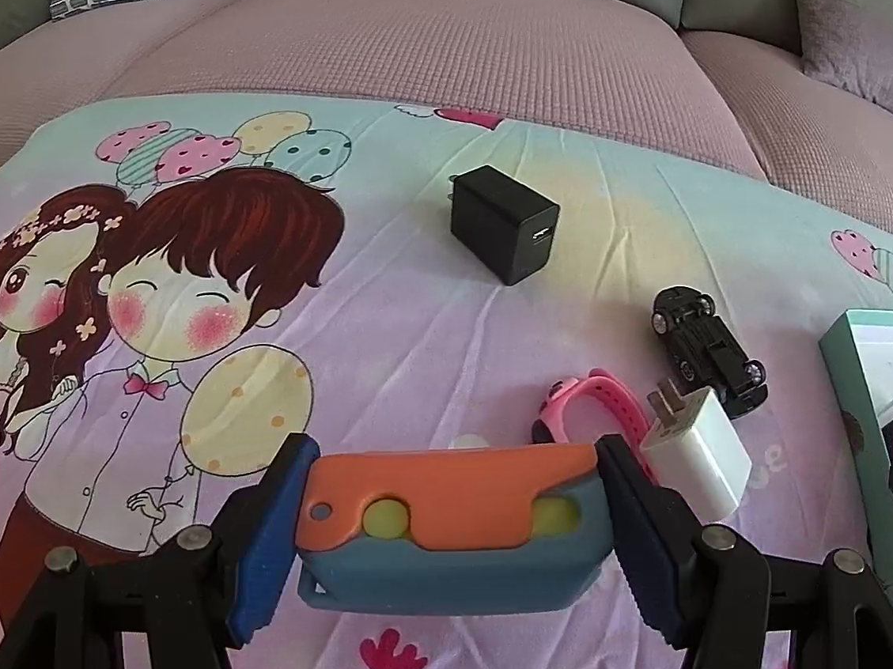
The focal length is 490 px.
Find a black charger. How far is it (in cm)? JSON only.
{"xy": [504, 236], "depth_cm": 23.3}
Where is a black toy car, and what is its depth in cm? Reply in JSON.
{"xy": [709, 349], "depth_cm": 20.3}
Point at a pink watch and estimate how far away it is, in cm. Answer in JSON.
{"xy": [592, 397], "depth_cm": 21.3}
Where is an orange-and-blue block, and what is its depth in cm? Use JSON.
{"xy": [448, 527], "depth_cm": 9.4}
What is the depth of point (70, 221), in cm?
25.1
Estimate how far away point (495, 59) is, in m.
0.43
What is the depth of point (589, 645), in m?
0.15
